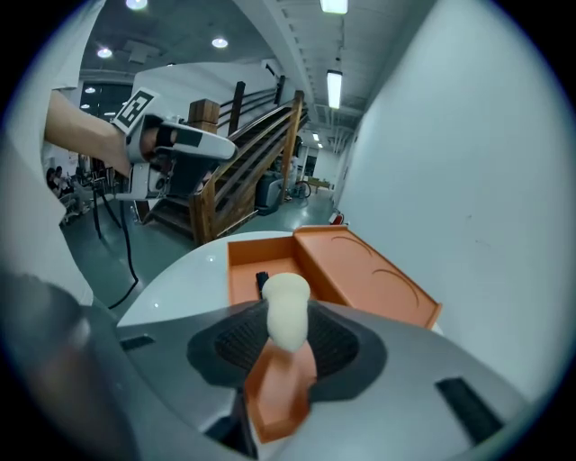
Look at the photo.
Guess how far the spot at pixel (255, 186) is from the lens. 190.4 cm.
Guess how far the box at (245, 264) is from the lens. 24.8 cm.
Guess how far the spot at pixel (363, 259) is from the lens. 21.4 cm.
